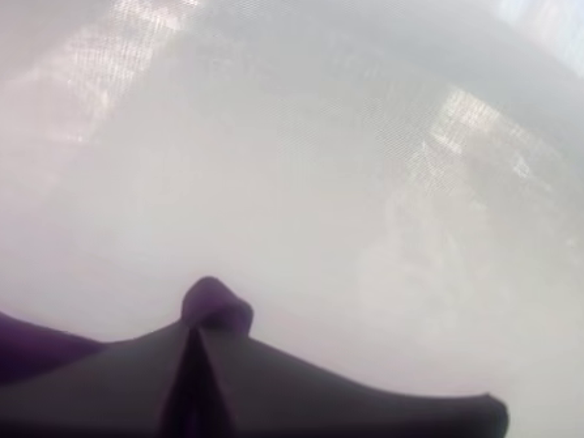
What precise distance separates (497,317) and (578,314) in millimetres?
83

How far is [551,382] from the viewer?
1.124 feet

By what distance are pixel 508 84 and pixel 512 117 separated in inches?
0.76

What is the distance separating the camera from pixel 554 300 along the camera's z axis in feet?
0.988

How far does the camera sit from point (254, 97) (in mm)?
233

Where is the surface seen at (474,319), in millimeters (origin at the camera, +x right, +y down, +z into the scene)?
(138, 73, 309)

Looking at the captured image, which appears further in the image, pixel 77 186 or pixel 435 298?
pixel 435 298

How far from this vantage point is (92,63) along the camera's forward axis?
22.3 cm

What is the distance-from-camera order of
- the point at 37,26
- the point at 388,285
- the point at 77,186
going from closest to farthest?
the point at 37,26, the point at 77,186, the point at 388,285

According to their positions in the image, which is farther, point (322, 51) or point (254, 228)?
point (254, 228)

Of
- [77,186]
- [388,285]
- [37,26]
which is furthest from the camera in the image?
[388,285]

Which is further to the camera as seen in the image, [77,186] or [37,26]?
[77,186]

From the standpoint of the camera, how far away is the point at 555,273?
0.945 ft

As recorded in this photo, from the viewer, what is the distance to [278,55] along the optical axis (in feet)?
0.720

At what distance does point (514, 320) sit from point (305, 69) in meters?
0.241

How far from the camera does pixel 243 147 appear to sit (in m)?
0.250

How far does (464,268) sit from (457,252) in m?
0.015

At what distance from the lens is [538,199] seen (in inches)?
10.09

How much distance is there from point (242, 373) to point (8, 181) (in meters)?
0.250

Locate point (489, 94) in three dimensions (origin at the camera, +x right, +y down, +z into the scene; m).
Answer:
(0.111, -0.066, 0.223)

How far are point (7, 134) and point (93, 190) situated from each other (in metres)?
0.069

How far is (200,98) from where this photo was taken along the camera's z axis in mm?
235

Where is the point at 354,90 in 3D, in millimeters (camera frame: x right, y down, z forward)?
(35, -66, 228)
